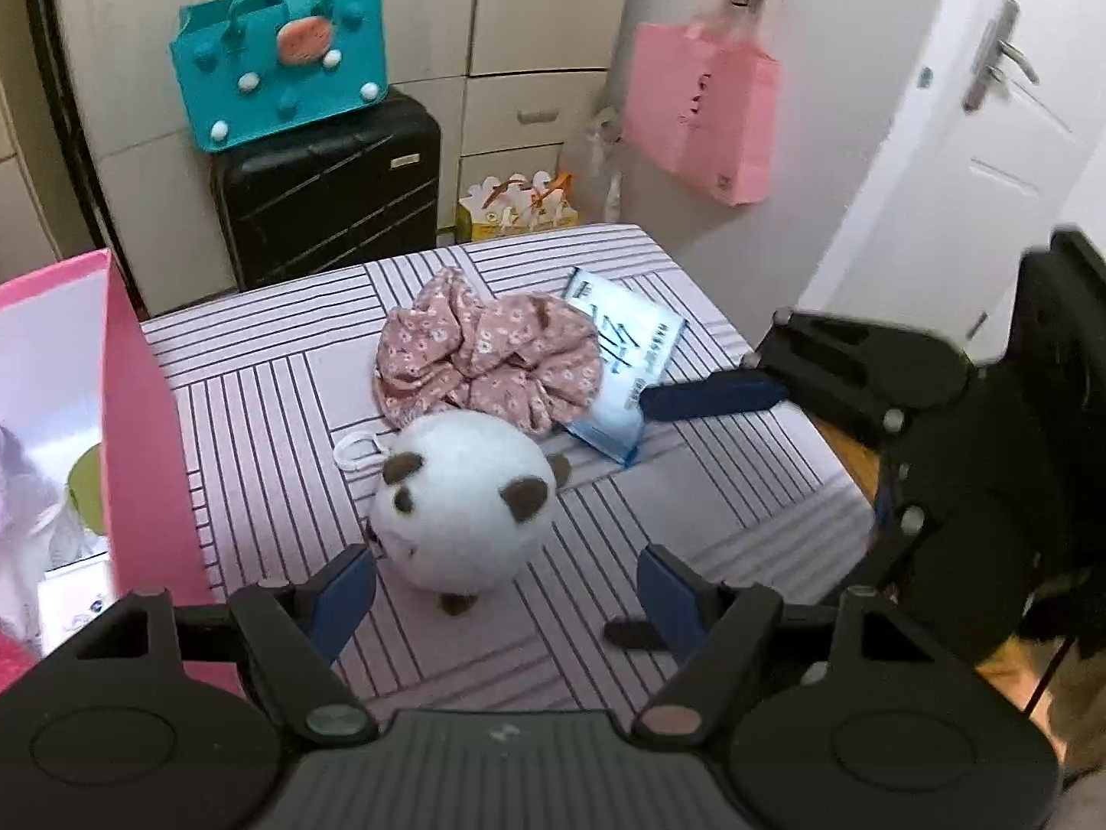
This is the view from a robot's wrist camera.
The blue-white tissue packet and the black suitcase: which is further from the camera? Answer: black suitcase
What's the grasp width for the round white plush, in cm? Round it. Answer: 7
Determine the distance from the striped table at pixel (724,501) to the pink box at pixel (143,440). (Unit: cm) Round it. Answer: 27
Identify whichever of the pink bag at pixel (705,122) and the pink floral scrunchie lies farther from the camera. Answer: pink bag
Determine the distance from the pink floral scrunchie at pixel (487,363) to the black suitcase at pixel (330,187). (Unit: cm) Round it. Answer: 63
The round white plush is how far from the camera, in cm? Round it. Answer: 19
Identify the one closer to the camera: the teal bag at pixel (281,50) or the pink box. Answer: pink box
